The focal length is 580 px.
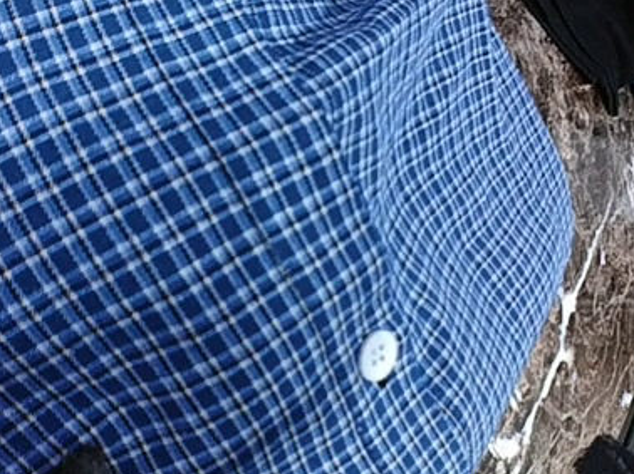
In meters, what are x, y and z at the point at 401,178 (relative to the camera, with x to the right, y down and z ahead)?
(0.026, -0.018, 0.172)

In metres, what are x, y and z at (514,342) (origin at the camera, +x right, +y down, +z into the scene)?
(0.069, 0.038, 0.193)

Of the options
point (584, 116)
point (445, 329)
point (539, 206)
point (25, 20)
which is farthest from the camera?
point (584, 116)

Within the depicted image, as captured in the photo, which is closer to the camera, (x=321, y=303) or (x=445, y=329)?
(x=321, y=303)

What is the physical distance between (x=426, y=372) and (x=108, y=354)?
87 millimetres

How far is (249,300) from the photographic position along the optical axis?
0.113 metres

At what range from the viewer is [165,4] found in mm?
104

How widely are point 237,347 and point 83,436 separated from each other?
0.116 feet

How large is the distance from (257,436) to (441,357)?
0.210ft

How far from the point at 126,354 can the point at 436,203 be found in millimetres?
115

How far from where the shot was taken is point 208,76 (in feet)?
0.353

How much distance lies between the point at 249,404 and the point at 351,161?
5.7 cm

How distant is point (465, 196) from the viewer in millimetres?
195

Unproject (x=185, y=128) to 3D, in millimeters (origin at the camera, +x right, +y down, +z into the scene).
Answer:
(-25, -20, 104)

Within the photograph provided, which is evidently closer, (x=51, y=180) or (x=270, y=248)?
(x=51, y=180)

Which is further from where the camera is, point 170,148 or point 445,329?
point 445,329

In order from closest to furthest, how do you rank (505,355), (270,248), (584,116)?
(270,248) < (505,355) < (584,116)

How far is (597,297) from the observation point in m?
0.306

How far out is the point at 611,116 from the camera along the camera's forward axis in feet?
1.160

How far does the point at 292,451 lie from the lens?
0.401 feet

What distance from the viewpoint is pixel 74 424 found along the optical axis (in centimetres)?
9.8

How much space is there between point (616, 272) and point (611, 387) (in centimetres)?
7.3

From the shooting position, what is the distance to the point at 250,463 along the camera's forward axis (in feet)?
0.382
